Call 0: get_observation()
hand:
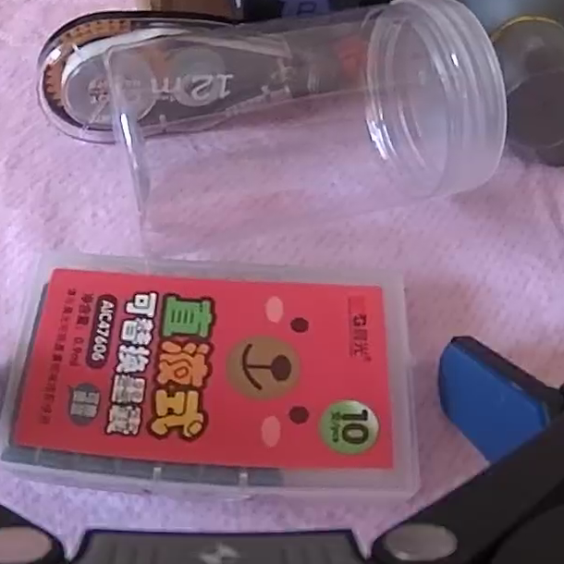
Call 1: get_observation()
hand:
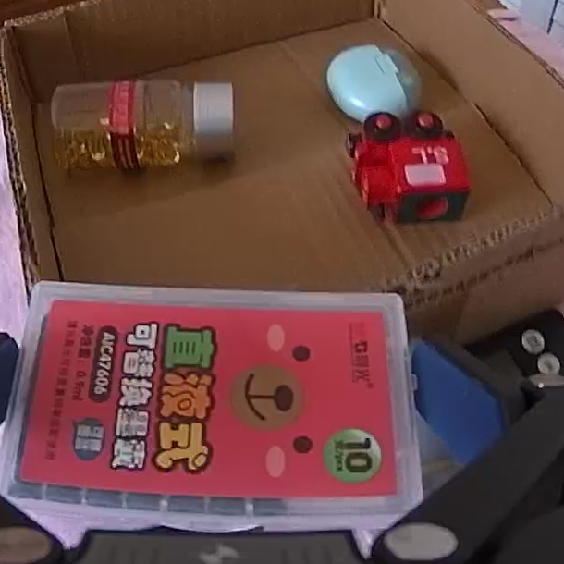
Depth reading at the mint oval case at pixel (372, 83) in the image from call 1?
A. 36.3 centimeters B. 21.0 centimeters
A. 36.3 centimeters
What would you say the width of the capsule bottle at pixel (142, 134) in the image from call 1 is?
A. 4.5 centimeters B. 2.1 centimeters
A. 4.5 centimeters
